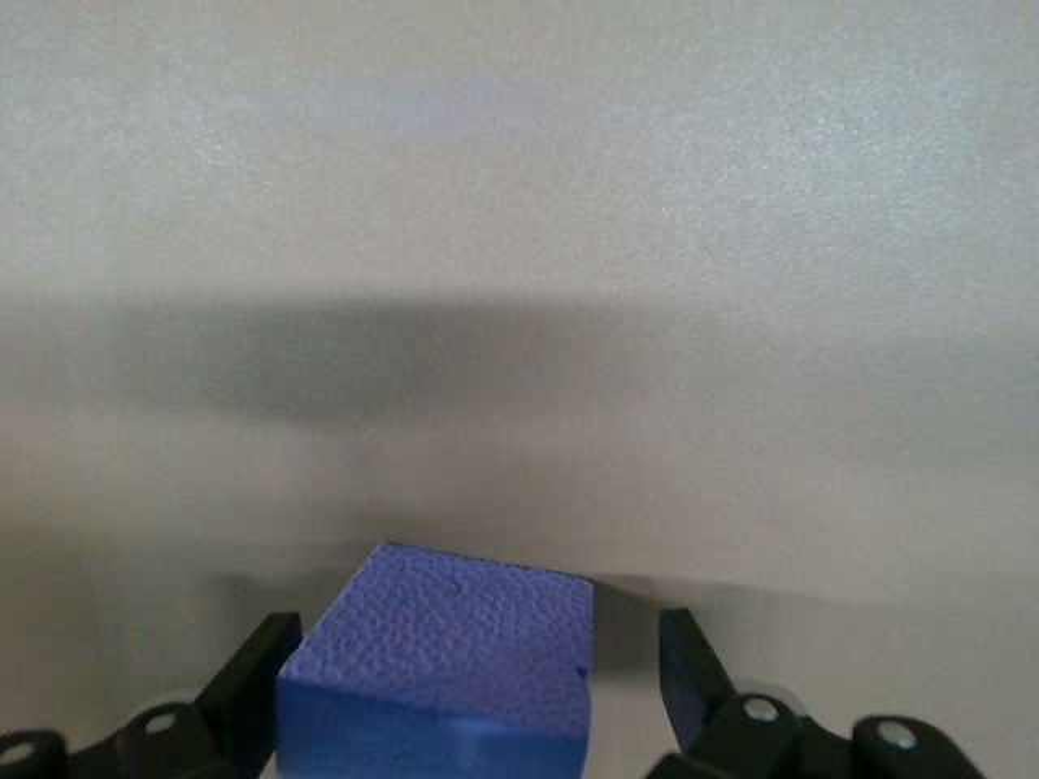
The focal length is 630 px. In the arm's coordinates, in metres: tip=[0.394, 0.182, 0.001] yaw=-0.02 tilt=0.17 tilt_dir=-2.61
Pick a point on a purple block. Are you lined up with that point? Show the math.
Purple block: at (442, 669)
Where the gripper would land: (482, 620)
Gap right in the picture ≈ 0.000 m
Gap up in the picture ≈ 0.012 m (measured parallel to the ground, though from here the point appears below the landing spot)
Picture right, in the arm's axes = (cos(yaw), sin(yaw)) = (cos(-0.02), sin(-0.02)) = (1.000, -0.020)
Picture up, in the arm's axes = (-sin(yaw), cos(yaw)) = (0.020, 1.000)
Move = gap right * picture right + gap up * picture up = 0.000 * (1.000, -0.020) + 0.012 * (0.020, 1.000) = (0.000, 0.012) m
New position = tip + move = (0.394, 0.182) + (0.000, 0.012) = (0.394, 0.194) m
Distance to move = sqrt(0.000^2 + 0.012^2) = 0.012 m
Lined up (within 0.02 m)? 0.012 < 0.02, so yes
